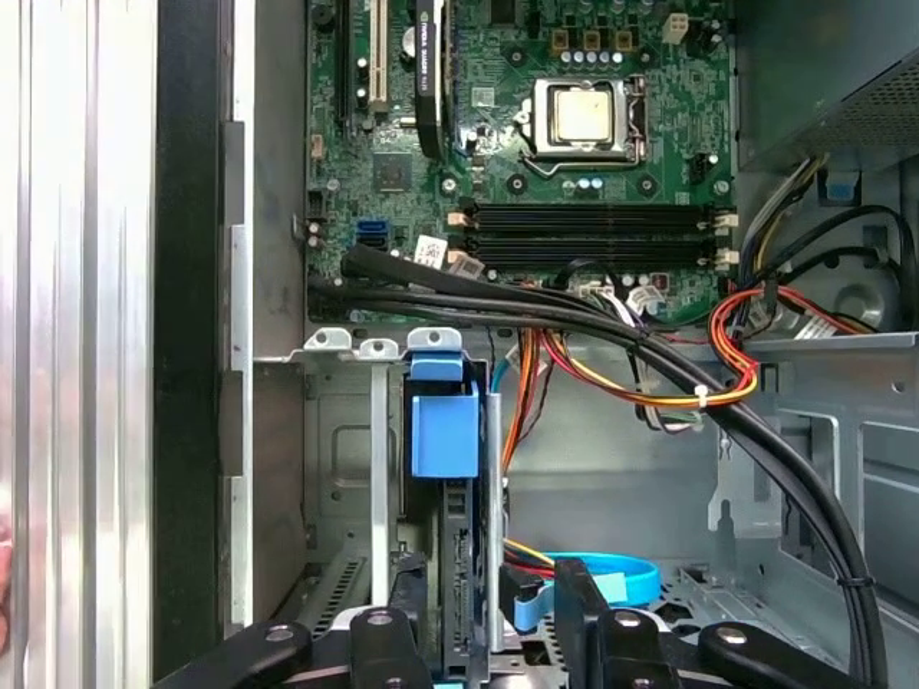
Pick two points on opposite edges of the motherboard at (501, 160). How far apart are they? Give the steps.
Real span ≈ 24.4 cm
Edge pixels: (308, 160), (730, 160)
Span in the image = 730 - 308 = 422 px
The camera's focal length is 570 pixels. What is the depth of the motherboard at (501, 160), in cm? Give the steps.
Distance = focal length · real span / span in the image = 570 · 24.4 / 422 = 33.0 cm
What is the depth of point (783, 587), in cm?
28.2
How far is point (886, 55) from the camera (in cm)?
22.0
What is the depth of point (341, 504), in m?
0.33
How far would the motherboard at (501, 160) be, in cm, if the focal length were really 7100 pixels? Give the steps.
Distance = focal length · real span / span in the image = 7100 · 24.4 / 422 = 410.5 cm
